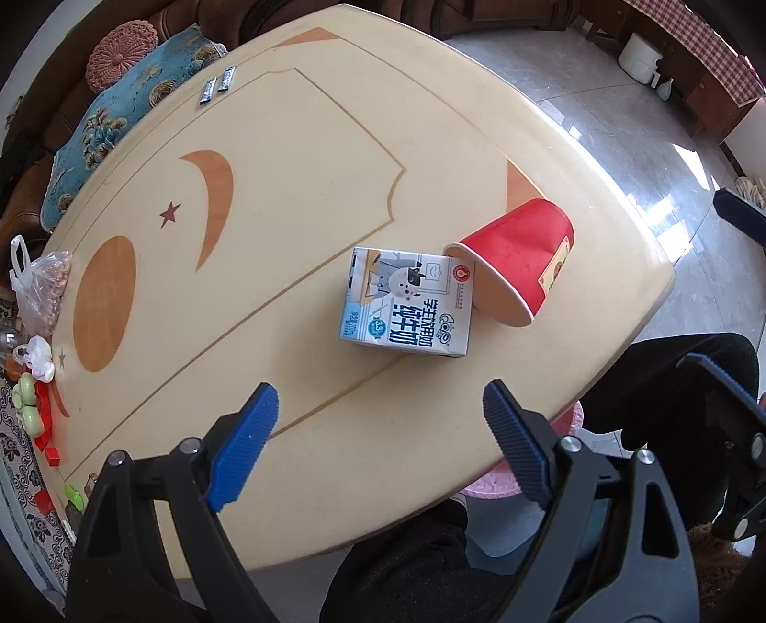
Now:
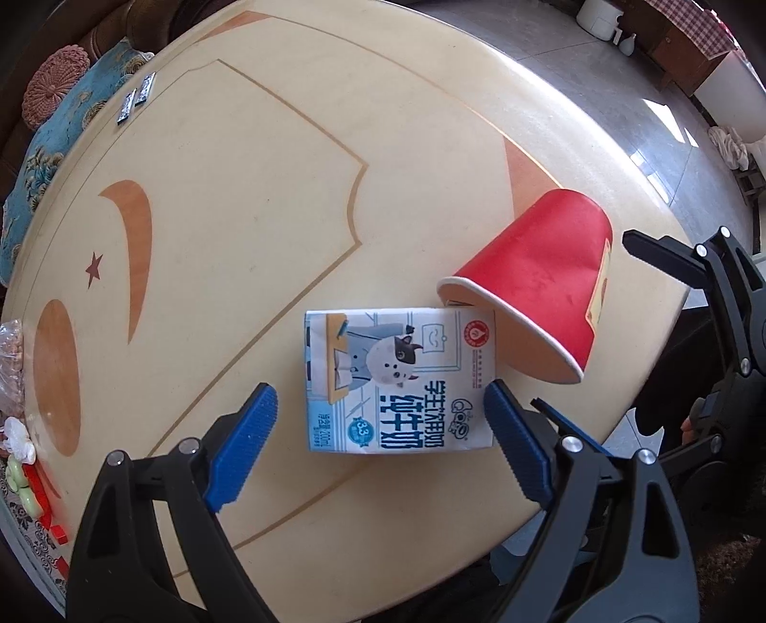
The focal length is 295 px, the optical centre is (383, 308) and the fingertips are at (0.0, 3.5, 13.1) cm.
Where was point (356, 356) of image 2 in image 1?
[382, 277]
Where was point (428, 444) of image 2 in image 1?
[421, 343]
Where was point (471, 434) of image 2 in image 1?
[451, 341]
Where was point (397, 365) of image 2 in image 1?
[408, 285]
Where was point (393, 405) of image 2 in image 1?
[401, 311]
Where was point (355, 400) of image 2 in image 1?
[377, 305]
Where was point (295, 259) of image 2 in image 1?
[346, 224]
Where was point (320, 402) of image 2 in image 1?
[353, 304]
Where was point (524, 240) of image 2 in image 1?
[504, 226]
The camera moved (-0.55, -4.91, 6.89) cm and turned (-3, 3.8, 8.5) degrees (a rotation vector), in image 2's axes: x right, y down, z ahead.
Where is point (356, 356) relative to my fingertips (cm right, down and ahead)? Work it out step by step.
Same point in image 1: (382, 277)
Lens distortion: small
Without the rotation = (382, 277) rotated by (3, -3.8, -8.5) degrees = (357, 263)
Disparity in y = 263 - 356 = -93 px
Pixels from centre = 263 - 308 = -45 px
Depth = (focal length * move down - pixels from centre * move ahead) / disparity = (295 * (-4.91) - (-45) * 6.89) / (-93) = (-1448.45 - (-310.05)) / (-93) = -1138.4 / (-93) = 12.2 cm
Right of the camera = (x - centre x) * depth / focal length = (356 - 383) * 12.2 / 295 = -1.1 cm
Down from the camera = (y - centre y) * depth / focal length = (356 - 308) * 12.2 / 295 = 2.0 cm
From the fingertips = (right, down, depth) - fingertips = (-1.1, 2.0, 12.2) - (0.0, 3.5, 13.1) = (-1.1, -1.5, -0.9) cm
Between the fingers? maybe
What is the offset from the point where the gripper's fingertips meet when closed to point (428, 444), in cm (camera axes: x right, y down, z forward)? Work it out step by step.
Same point in image 1: (421, 343)
Lens distortion: too large to triangulate
Estimated depth ≈ 11.6 cm
Right of the camera ≈ 1.9 cm
Down from the camera ≈ 5.8 cm
From the fingertips = (right, down, depth) - fingertips = (1.9, 5.8, 11.6) - (0.0, 3.5, 13.1) = (1.9, 2.3, -1.5) cm
Between the fingers? no
